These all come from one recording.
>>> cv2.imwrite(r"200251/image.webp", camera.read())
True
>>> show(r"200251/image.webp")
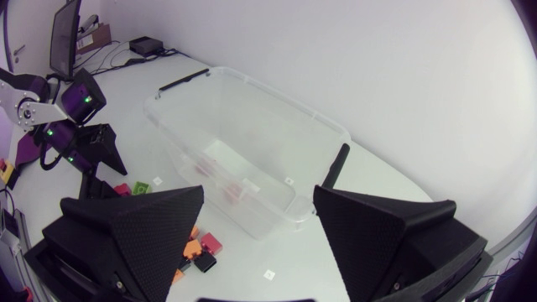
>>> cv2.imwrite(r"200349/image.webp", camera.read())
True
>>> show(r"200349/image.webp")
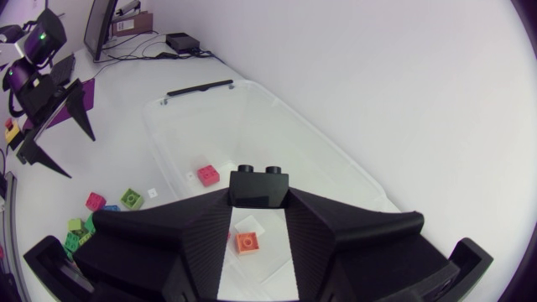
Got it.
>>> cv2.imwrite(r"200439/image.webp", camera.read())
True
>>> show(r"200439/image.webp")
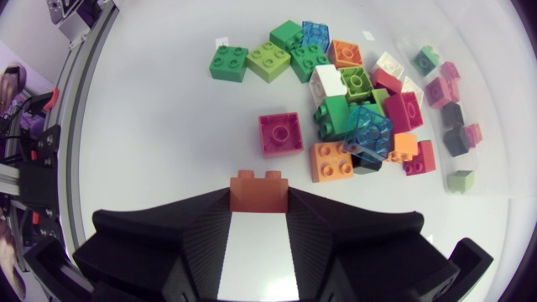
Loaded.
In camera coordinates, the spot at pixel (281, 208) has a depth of 9.5 centimetres.
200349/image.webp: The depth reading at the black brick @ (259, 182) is 9.9 centimetres.
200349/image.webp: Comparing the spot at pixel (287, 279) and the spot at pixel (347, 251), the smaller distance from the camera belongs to the spot at pixel (347, 251).
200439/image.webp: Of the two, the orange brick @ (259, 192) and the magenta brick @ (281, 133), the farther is the magenta brick.
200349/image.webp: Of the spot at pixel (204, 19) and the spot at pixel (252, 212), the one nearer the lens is the spot at pixel (252, 212).
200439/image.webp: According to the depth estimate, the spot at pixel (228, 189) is 9.5 centimetres from the camera.
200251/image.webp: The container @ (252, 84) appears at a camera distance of 33.7 centimetres.
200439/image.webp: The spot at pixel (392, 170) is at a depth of 16.1 centimetres.
